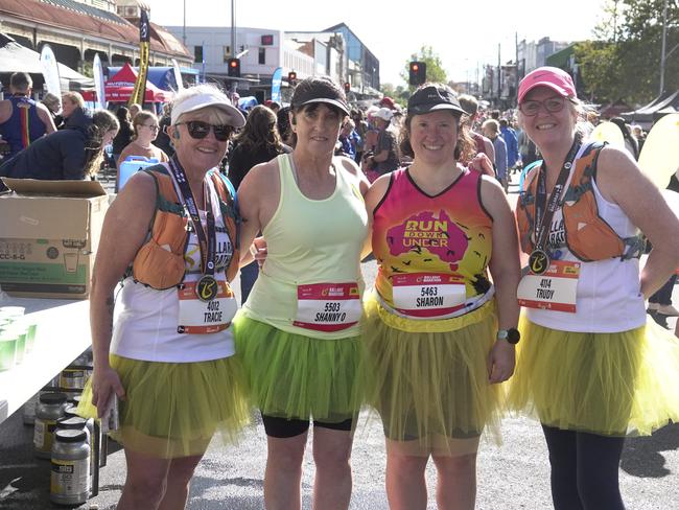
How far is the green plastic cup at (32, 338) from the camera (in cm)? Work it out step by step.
Edges: (33, 323), (27, 353)
True span ≈ 13.2 cm
Span in pixels = √((33 - 27)² + (353 - 323)²) = 31 px
Focal length ≈ 820 px
Distance = focal length × true span / span in pixels = 820 × 13.2 / 31 = 349.2 cm
